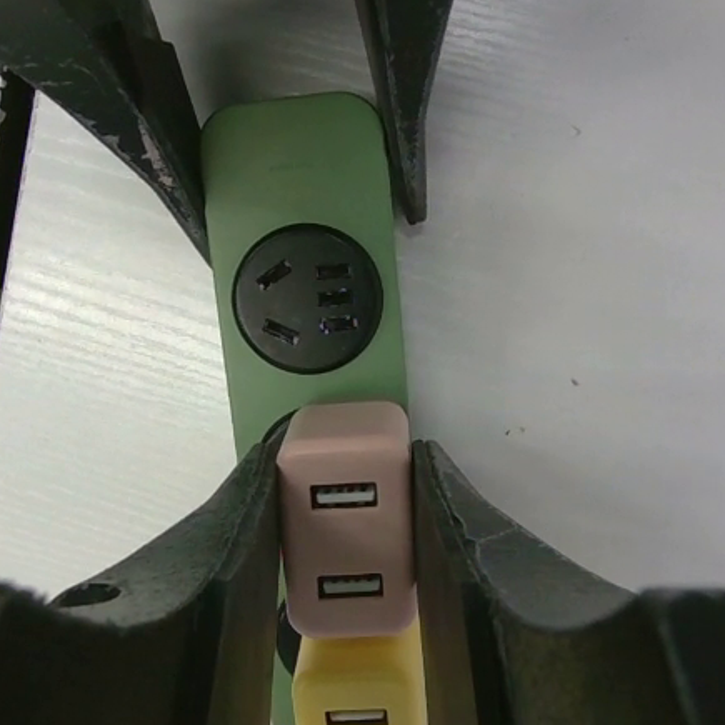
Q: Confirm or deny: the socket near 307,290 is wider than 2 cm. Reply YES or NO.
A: YES
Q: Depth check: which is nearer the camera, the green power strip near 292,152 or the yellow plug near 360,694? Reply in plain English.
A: Comparing the green power strip near 292,152 with the yellow plug near 360,694, the nearer to the camera is the yellow plug.
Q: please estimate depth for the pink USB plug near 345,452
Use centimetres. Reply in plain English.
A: The image puts the pink USB plug near 345,452 at a depth of 13.4 cm.
